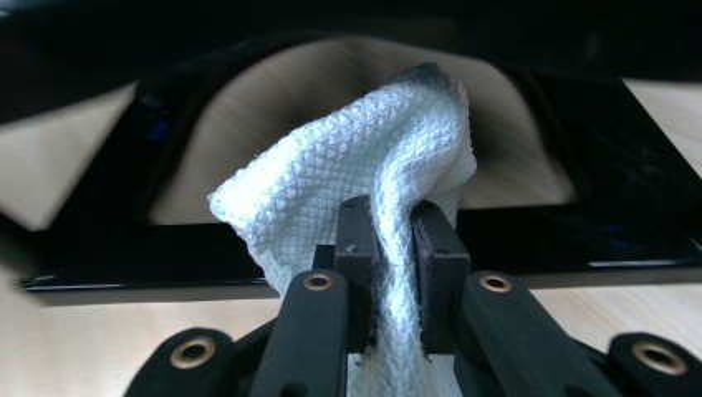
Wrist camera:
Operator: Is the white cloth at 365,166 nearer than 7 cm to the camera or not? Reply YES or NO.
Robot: NO
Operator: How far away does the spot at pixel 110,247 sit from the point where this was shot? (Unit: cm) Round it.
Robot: 16 cm
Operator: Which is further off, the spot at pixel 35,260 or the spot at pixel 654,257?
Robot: the spot at pixel 35,260
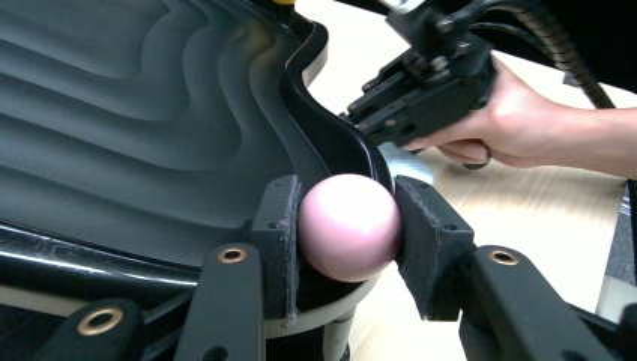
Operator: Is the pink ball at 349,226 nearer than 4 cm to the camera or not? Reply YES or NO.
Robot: NO
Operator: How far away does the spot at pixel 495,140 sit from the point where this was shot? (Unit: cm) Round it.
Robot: 23 cm
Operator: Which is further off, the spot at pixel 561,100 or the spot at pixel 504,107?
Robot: the spot at pixel 561,100
